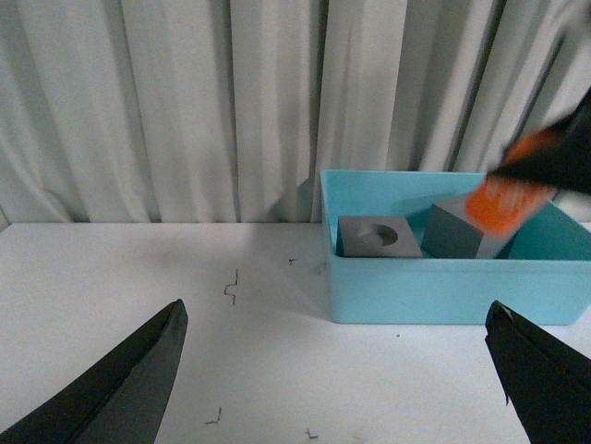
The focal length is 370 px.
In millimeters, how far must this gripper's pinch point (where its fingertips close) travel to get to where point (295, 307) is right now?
375

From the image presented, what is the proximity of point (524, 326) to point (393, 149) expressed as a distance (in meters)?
0.519

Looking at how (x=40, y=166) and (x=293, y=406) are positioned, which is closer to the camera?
(x=293, y=406)

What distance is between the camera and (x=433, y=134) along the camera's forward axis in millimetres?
548

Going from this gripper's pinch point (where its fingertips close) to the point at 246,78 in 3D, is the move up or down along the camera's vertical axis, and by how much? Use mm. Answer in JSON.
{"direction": "up", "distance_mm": 218}

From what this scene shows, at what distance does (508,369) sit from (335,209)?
508 millimetres

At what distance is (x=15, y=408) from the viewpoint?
0.349m

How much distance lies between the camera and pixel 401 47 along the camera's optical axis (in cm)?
49.3

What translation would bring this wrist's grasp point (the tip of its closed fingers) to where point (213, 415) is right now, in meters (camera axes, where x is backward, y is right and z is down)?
(-0.241, -0.085, 0.155)

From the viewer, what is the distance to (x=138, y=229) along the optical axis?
2.015 feet

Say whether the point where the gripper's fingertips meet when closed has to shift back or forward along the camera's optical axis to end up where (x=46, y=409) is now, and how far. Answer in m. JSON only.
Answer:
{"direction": "back", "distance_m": 0.038}

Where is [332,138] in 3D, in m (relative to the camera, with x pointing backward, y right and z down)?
(-0.536, 0.055, -0.129)

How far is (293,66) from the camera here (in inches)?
19.31

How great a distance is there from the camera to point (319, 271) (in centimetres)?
52.7

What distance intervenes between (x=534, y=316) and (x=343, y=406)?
0.843ft

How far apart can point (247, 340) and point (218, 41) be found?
375mm

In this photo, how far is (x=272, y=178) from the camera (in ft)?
1.904

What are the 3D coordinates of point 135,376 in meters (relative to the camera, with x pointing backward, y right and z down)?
(-0.074, -0.032, 0.030)

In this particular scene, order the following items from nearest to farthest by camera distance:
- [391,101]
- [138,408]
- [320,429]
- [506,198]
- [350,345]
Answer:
[138,408]
[506,198]
[320,429]
[350,345]
[391,101]

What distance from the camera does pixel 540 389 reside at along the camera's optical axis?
0.080 meters

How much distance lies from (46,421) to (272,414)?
12.54 inches

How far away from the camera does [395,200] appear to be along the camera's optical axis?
58.7 centimetres

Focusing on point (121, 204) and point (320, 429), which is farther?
point (121, 204)

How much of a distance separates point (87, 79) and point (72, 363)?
35.3 centimetres

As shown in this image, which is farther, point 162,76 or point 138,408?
point 162,76

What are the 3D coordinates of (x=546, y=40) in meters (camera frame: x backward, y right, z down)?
(-0.474, 0.326, -0.242)

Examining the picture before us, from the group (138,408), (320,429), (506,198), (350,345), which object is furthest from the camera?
(350,345)
